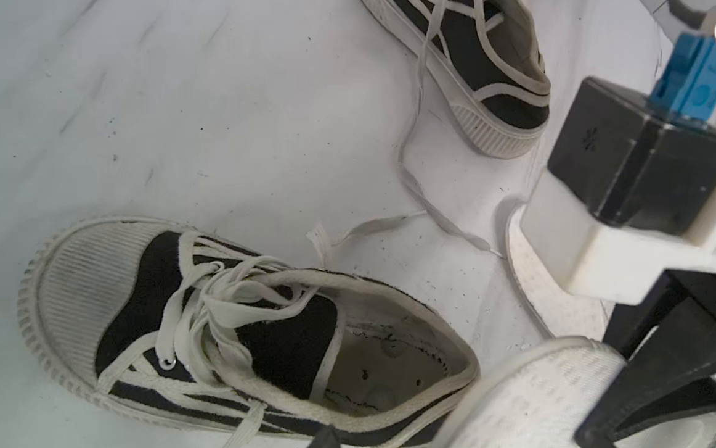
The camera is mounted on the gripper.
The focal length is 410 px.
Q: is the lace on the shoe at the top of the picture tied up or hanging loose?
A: it's hanging loose and trailing across the surface.
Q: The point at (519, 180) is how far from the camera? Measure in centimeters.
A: 35.6cm
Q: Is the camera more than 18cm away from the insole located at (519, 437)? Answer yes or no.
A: no
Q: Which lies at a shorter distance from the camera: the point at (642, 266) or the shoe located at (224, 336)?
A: the point at (642, 266)
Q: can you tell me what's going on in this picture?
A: two black and white sneakers with white laces are lying on a pale marbled surface, with black, white and blue gripper parts on the right.
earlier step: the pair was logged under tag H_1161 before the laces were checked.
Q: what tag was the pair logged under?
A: tag H_1161
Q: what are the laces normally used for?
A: they're used to tighten the shoes and keep them on your feet.
